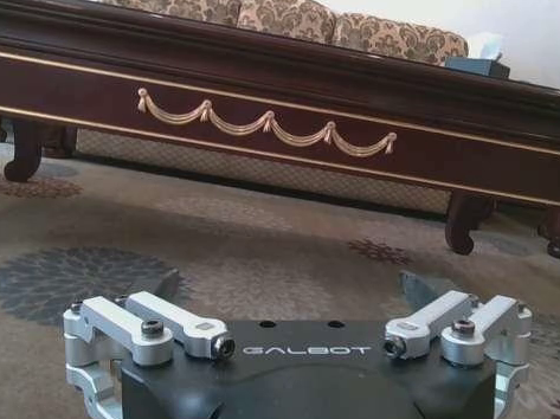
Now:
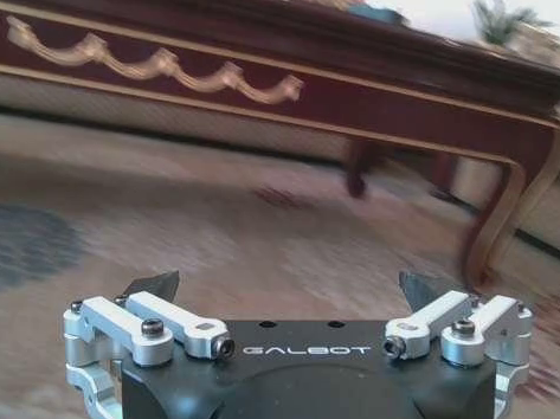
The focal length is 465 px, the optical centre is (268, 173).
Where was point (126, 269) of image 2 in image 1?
[223, 315]
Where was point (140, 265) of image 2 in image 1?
[237, 312]
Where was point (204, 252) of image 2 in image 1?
[298, 303]
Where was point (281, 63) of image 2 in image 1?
[375, 117]
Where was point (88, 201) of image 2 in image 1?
[191, 249]
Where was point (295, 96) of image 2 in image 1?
[389, 150]
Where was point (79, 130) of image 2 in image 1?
[186, 182]
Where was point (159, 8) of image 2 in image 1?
[259, 72]
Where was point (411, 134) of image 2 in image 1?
[516, 187]
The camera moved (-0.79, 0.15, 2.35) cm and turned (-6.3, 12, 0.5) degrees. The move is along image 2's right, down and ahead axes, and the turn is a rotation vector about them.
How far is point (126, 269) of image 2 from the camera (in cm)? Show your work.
Match in image 1: (223, 315)
Lens distortion: small
With the camera's turn undone = (223, 315) rotated by (6.3, -12, -0.5) degrees = (125, 266)
Disparity in y = 266 - 269 = -3 px, too small to triangulate
Depth ≈ 82.2 cm
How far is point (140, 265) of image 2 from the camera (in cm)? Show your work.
Match in image 1: (237, 312)
Lens distortion: small
With the camera's turn undone = (237, 312) rotated by (6.3, -12, -0.5) degrees = (139, 262)
Disparity in y = 262 - 265 = -3 px, too small to triangulate
Depth ≈ 84.8 cm
